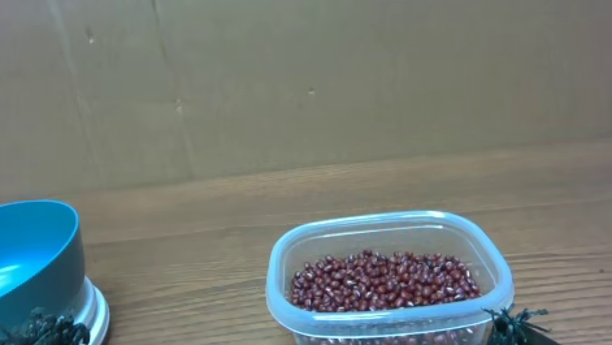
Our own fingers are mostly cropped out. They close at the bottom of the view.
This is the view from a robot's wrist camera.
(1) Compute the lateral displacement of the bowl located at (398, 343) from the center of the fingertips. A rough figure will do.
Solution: right 69 mm
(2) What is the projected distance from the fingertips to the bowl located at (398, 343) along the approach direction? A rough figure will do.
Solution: approximately 120 mm
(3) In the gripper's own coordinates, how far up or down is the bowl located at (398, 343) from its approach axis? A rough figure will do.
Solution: down 123 mm
